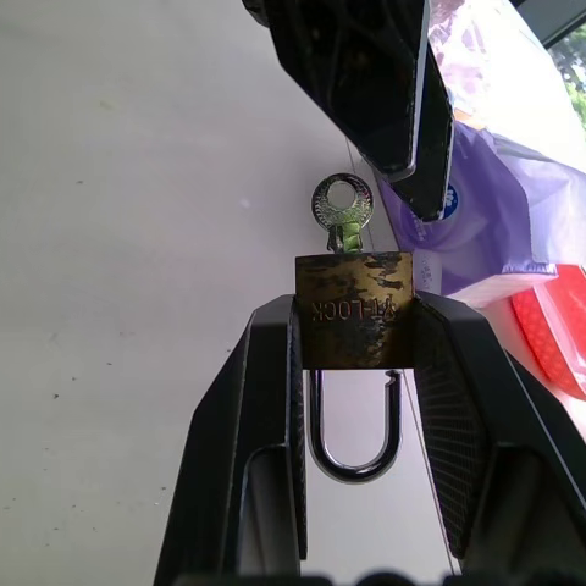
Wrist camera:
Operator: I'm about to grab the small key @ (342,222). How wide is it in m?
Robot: 0.012 meters wide.
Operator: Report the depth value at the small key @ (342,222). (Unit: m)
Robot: Roughly 0.101 meters.
